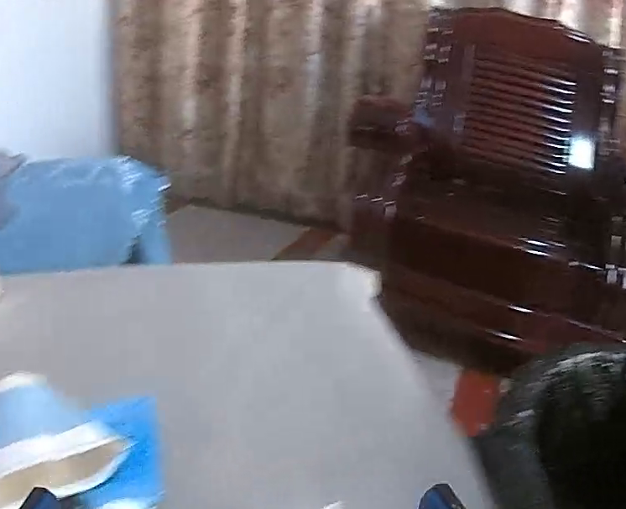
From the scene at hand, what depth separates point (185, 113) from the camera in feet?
7.341

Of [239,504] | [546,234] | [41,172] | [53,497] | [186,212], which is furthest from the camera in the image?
[186,212]

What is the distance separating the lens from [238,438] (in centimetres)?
30.7

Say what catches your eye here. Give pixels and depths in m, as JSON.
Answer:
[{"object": "blue stool", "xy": [80, 217], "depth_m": 0.674}, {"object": "grey table", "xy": [239, 348], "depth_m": 0.401}, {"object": "dark wooden armchair", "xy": [509, 182], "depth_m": 1.642}, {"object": "blue tube", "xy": [126, 491], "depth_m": 0.237}, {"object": "blue paper cup", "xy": [39, 450], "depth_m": 0.220}]

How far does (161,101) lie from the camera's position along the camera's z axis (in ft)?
7.392

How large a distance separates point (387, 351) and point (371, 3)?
1.774 m

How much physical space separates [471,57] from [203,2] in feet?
3.775

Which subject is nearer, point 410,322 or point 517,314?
point 517,314

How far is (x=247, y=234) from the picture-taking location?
80.10 inches

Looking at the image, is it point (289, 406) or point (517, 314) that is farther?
point (517, 314)

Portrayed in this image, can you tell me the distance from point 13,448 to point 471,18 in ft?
6.032

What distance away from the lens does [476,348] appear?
1378 mm

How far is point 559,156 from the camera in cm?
157.4

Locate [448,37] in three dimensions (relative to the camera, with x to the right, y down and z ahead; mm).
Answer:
(482, -763, 1640)

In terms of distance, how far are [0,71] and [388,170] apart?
1605mm

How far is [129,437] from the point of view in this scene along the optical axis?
0.285 meters

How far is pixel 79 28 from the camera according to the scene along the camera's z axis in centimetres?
210.7

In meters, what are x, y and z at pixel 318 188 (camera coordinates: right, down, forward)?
(0.026, -0.276, 2.144)
